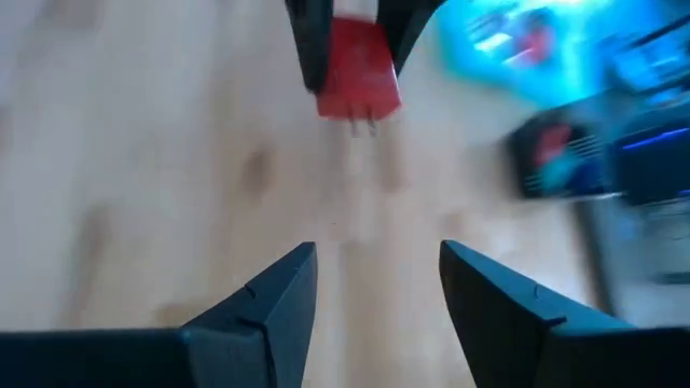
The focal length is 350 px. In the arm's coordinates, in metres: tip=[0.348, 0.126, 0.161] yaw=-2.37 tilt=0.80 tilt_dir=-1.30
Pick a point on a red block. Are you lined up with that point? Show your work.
Red block: at (358, 96)
Where the gripper would land if lowered straight down: (259, 286)
Gap right in the picture ≈ 0.021 m
Gap up in the picture ≈ 0.097 m
Picture right, in the arm's axes = (cos(yaw), sin(yaw)) = (cos(-2.37), sin(-2.37)) = (-0.717, -0.697)
Picture up, in the arm's axes = (-sin(yaw), cos(yaw)) = (0.697, -0.717)
Move = gap right * picture right + gap up * picture up = 0.021 * (-0.717, -0.697) + 0.097 * (0.697, -0.717) = (0.053, -0.084) m
Goal = tip + move = (0.348, 0.126) + (0.053, -0.084) = (0.401, 0.042) m
Length of the move = sqrt(0.053^2 + (-0.084)^2) = 0.099 m
Lined up (within 0.02 m)? 0.099 >= 0.02, so no
